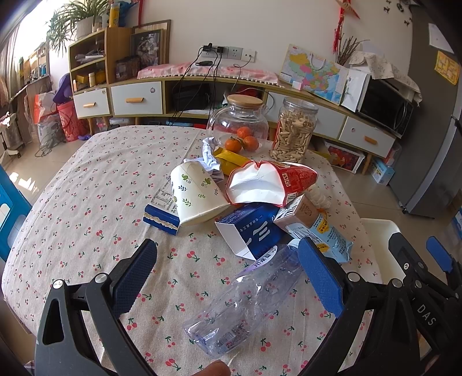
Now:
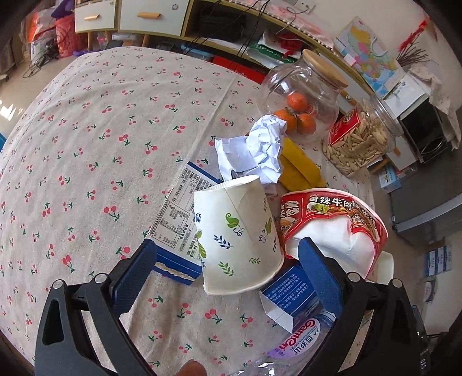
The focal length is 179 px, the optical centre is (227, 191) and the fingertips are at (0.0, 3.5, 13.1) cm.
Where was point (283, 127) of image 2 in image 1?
[212, 140]
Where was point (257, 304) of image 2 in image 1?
[226, 248]
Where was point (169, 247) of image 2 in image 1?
[161, 207]
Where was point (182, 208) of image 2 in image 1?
[168, 191]
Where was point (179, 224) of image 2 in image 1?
[167, 198]
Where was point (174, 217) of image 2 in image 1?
[163, 195]
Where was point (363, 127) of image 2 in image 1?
[284, 123]
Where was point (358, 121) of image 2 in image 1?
[280, 122]
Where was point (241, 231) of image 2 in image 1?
[190, 181]
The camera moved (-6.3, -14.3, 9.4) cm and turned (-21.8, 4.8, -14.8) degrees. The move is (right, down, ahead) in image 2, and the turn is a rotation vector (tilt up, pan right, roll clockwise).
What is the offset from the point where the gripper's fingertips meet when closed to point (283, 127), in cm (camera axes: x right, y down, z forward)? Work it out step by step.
Same point in image 1: (212, 140)
Lens distortion: small
Corrected for the turn = (212, 140) rotated by (21.8, -4.8, 14.8) degrees = (219, 47)
Shift in y = 47 − 127 = -80 px
Pixels from centre = 47 − 191 = -144 px
Depth = (focal length × move down − pixels from centre × move ahead) ÷ shift = (179 × (-14.3) − (-144) × 9.4) ÷ (-80) = (-2559.7 − (-1353.6)) ÷ (-80) = -1206.1 ÷ (-80) = 15.1 cm
Right of the camera ≈ 5.1 cm
Down from the camera ≈ -5.9 cm
From the fingertips = (right, down, depth) − fingertips = (5.1, -5.9, 15.1) − (0.0, 3.5, 13.1) = (5.1, -9.4, 2.0) cm
Between the fingers? no
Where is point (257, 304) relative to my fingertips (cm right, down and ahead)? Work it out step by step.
Same point in image 1: (226, 248)
Lens distortion: too large to triangulate
Depth ≈ 16.3 cm
Right of the camera ≈ 3.3 cm
Down from the camera ≈ 12.2 cm
From the fingertips = (right, down, depth) − fingertips = (3.3, 12.2, 16.3) − (0.0, 3.5, 13.1) = (3.3, 8.7, 3.2) cm
Between the fingers? no
